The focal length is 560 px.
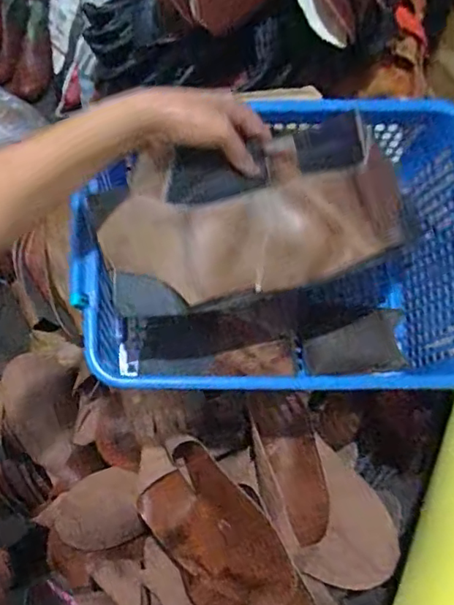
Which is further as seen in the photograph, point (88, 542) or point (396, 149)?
point (88, 542)

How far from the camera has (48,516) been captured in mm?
841

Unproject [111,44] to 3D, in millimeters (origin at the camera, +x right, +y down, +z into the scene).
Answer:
(-200, -430, 950)

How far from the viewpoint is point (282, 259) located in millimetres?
548

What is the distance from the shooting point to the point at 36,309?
975 mm

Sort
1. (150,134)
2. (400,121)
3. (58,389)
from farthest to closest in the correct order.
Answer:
(58,389) → (400,121) → (150,134)

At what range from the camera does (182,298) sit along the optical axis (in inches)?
21.70

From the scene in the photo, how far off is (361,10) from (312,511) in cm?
68.6

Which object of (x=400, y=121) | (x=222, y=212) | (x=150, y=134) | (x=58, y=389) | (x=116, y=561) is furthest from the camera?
(x=58, y=389)

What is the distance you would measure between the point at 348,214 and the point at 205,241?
0.133 metres

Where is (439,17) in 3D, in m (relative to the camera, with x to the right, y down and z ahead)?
(0.353, -0.487, 1.083)

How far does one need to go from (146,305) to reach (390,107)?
345 millimetres

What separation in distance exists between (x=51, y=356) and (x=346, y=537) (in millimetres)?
589

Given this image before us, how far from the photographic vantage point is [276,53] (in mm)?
888

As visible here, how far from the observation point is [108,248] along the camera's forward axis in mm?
558

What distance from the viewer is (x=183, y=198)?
53.7 centimetres

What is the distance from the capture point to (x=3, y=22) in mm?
1413

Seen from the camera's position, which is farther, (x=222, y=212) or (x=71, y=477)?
(x=71, y=477)

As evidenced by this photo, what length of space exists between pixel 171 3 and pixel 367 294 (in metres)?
0.481

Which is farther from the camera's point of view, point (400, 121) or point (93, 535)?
point (93, 535)

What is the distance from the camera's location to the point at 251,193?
54.0cm

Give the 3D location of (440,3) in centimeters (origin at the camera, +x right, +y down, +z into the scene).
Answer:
(35.1, -50.6, 107.0)

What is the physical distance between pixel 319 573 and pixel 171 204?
0.470 metres
